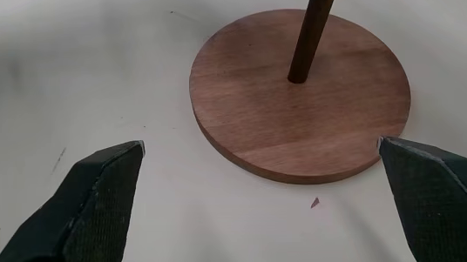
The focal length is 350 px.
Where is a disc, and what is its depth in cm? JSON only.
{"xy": [300, 97], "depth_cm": 21.7}
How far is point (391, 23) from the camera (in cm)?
26.9
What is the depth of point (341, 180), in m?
0.193
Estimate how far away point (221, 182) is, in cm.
19.5
